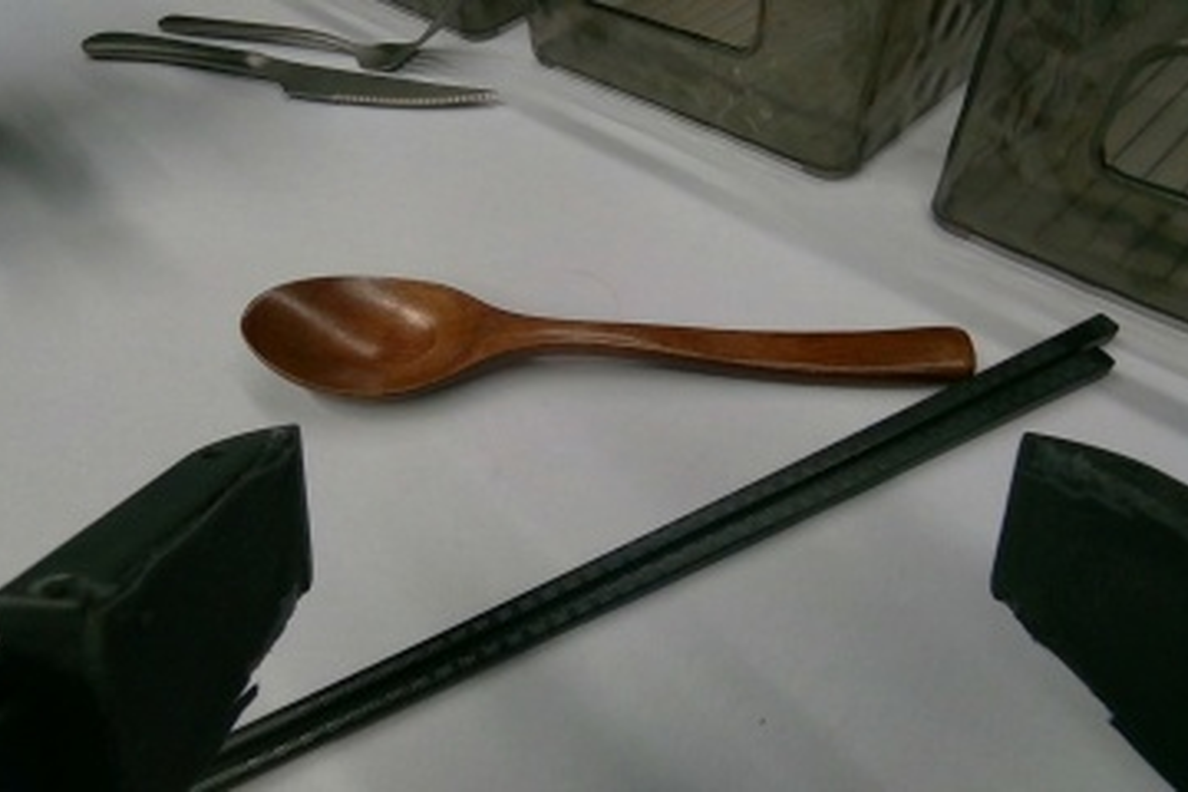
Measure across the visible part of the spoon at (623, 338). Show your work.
Actual size ≈ 18.0 cm
Edges: (245, 338), (968, 338)
Size in pixels = 968 - 245 = 723 px
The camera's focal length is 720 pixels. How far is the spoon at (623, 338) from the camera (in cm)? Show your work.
Distance from the camera = focal length * actual size / size in pixels = 720 * 18.0 / 723 = 17.9 cm
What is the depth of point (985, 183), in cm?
18.8
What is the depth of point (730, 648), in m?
0.136
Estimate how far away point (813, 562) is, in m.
0.144
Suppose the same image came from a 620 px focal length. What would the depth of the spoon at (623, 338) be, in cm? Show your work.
Distance from the camera = focal length * actual size / size in pixels = 620 * 18.0 / 723 = 15.4 cm
